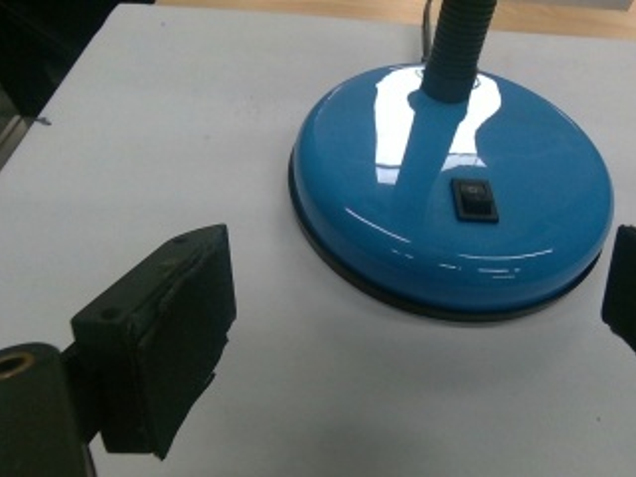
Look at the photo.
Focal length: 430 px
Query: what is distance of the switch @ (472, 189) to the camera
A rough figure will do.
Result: It's about 0.16m away.
